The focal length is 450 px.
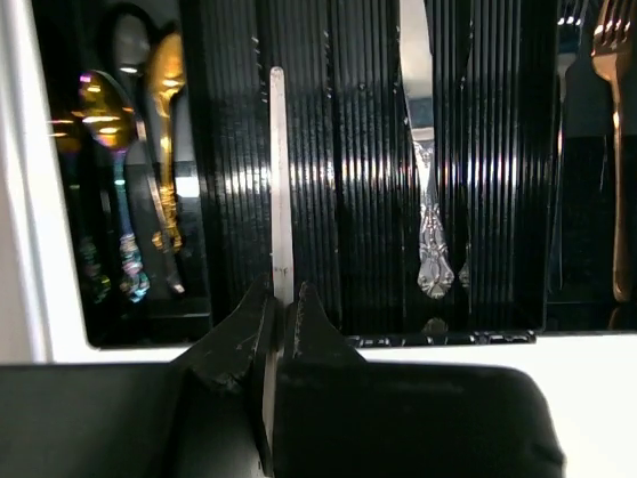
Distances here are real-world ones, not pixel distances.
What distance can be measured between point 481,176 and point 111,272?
0.903ft

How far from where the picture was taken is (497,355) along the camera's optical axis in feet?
1.12

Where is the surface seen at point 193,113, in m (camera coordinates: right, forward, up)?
(-0.082, 0.293, 0.083)

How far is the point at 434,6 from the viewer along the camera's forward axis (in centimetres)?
28.7

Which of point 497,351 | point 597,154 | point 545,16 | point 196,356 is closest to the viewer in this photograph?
point 196,356

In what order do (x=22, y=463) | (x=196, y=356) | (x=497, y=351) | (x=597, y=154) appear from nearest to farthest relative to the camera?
(x=22, y=463) → (x=196, y=356) → (x=597, y=154) → (x=497, y=351)

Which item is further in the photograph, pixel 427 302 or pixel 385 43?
pixel 427 302

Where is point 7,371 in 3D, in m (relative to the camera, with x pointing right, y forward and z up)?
(-0.024, 0.033, -0.010)

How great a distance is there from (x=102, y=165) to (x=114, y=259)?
0.07 meters

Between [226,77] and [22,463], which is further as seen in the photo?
[226,77]

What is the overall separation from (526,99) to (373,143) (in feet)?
0.34

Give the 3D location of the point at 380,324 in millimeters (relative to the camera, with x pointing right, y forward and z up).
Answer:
(46, 332, -63)

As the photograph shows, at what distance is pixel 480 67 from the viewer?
29.4 centimetres

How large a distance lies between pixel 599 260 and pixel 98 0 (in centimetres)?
38.9

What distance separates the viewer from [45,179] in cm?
32.7

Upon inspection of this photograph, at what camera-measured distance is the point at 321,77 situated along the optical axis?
299 millimetres

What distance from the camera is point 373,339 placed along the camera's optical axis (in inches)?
11.54

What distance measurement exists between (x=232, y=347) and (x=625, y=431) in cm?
38.9

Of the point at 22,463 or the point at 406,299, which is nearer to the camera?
the point at 22,463

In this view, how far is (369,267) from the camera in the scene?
0.32 m

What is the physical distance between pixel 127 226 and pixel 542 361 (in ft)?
1.07

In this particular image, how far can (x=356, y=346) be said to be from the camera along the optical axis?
0.959 feet

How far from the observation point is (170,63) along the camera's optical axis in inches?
11.65
